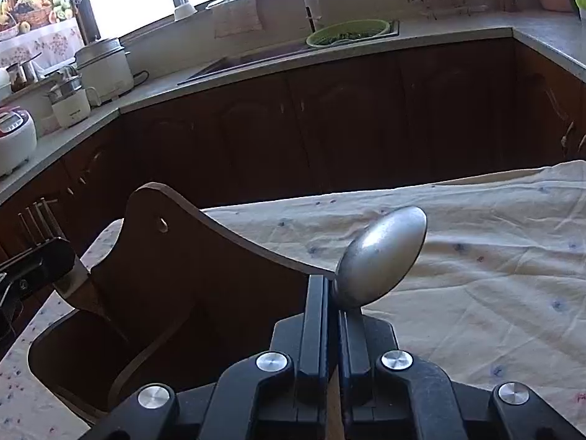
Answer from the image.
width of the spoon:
0.7 in
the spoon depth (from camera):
4.1 in
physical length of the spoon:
1.4 in
